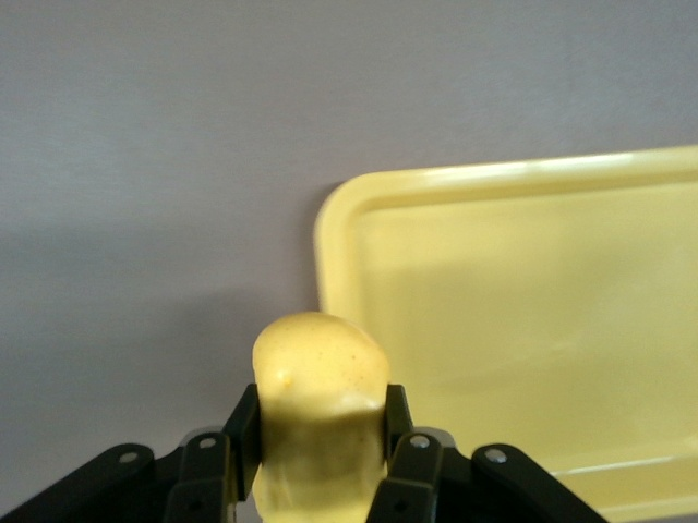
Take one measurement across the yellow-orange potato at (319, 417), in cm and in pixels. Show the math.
Actual size ≈ 4.0 cm
Edges: (261, 417), (383, 417)
Apparent size = 383 - 261 = 122 px
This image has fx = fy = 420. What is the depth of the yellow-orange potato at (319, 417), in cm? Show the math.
Distance from the camera = focal length · actual size / apparent size = 420 · 4.0 / 122 = 13.8 cm
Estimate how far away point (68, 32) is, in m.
0.22
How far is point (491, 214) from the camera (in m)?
0.26
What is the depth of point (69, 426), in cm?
26.3
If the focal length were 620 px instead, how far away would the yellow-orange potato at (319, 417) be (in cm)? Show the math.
Distance from the camera = focal length · actual size / apparent size = 620 · 4.0 / 122 = 20.3 cm
